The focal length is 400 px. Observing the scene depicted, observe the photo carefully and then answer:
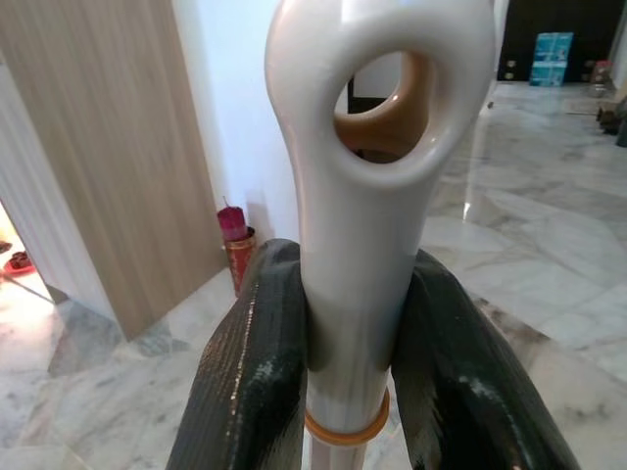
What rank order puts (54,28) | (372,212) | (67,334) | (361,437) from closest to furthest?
(372,212) < (361,437) < (54,28) < (67,334)

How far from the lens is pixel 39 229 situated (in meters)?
1.087

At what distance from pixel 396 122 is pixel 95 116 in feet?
3.479

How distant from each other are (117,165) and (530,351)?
3.848 feet

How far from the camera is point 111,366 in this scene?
1.061 meters

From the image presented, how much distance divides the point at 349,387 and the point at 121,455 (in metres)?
0.995

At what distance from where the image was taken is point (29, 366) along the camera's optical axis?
1.075 m

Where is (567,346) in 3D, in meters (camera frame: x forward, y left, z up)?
(1.040, -0.663, -0.299)

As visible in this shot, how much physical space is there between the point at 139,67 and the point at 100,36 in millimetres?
109

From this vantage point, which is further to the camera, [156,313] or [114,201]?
[156,313]

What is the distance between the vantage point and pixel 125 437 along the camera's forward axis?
89.3 cm

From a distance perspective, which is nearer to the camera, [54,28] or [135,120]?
[54,28]

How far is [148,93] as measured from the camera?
3.436 feet

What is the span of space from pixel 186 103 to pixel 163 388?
0.788 meters

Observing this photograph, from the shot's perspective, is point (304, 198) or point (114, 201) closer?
point (304, 198)

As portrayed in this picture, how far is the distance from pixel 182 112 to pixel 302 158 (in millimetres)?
1210

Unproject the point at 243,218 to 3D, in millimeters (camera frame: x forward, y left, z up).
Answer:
(1186, 218, 43)

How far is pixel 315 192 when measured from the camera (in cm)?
6.1

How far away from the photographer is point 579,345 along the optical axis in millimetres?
1038

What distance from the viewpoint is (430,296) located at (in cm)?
7.0

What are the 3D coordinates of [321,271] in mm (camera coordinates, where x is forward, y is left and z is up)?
(68, -1, -7)

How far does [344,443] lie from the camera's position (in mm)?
101

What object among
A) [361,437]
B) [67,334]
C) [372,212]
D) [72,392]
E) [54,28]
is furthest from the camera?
[67,334]
